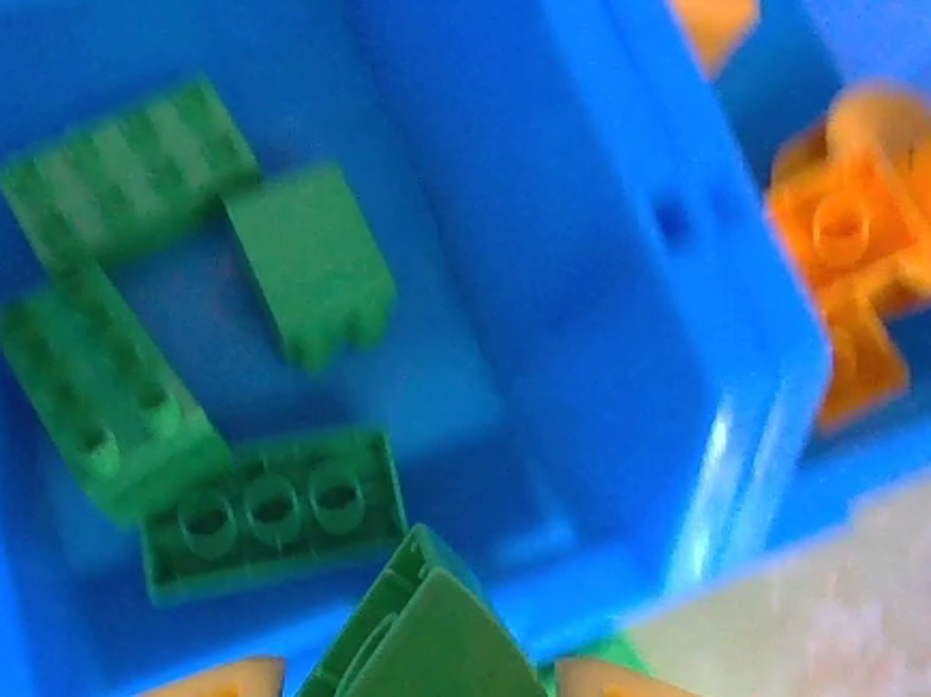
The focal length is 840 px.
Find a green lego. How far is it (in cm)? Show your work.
Pixel: (315, 261)
Endpoints: (283, 180), (347, 339)
Size in pixels = sqrt((347 - 283)^2 + (339 - 180)^2) = 171 px
Physical size ≈ 4.4 cm
Distance = focal length * physical size / size in pixels = 840 * 4.4 / 171 = 21.6 cm
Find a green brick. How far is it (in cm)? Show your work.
Pixel: (302, 505)
Endpoints: (144, 542), (396, 481)
Size in pixels = sqrt((396 - 144)^2 + (542 - 481)^2) = 259 px
Physical size ≈ 6.3 cm
Distance = focal length * physical size / size in pixels = 840 * 6.3 / 259 = 20.4 cm
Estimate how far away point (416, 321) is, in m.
0.246
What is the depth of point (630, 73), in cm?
14.7
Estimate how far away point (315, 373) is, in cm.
23.8
